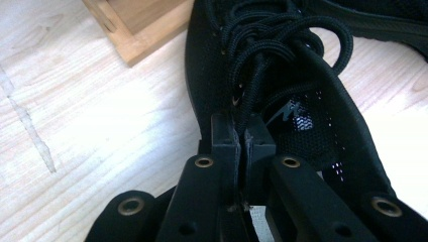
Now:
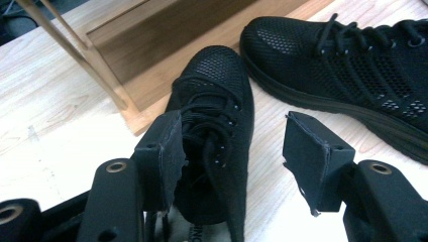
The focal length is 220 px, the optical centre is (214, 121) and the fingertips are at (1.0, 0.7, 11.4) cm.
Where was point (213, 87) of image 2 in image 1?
out of view
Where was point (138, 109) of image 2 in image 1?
[131, 31]
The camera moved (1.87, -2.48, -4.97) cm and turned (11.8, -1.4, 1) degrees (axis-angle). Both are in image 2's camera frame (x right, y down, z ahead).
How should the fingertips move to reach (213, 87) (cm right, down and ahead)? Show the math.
In image 1: out of view, so can't triangulate
Depth: about 20.4 cm
Right of the camera = (x - centre x) * depth / focal length = (213 - 214) * 20.4 / 220 = -0.1 cm
Down from the camera = (y - centre y) * depth / focal length = (87 - 121) * 20.4 / 220 = -3.2 cm
Offset = (right, down, depth) - fingertips = (-0.1, -3.2, 20.4) - (1.0, 0.7, 11.4) = (-1.1, -3.9, 9.0) cm
Is that point where the fingertips would close? no
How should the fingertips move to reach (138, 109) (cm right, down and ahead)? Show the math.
In image 1: (131, 31)
Lens distortion: small
With the camera's turn undone = (131, 31) rotated by (-11.8, 1.4, -1) degrees = (141, 82)
Parallax in y = 82 - 109 = -27 px
Pixels from centre = 82 - 121 = -39 px
Depth = (focal length * move down - pixels from centre * move ahead) / parallax = (220 * (-2.48) - (-39) * (-4.97)) / (-27) = (-545.6 - 193.83) / (-27) = -739.43 / (-27) = 27.4 cm
Right of the camera = (x - centre x) * depth / focal length = (138 - 214) * 27.4 / 220 = -9.5 cm
Down from the camera = (y - centre y) * depth / focal length = (109 - 121) * 27.4 / 220 = -1.5 cm
Offset = (right, down, depth) - fingertips = (-9.5, -1.5, 27.4) - (1.0, 0.7, 11.4) = (-10.5, -2.2, 16.0) cm
Is that point where the fingertips would close? no
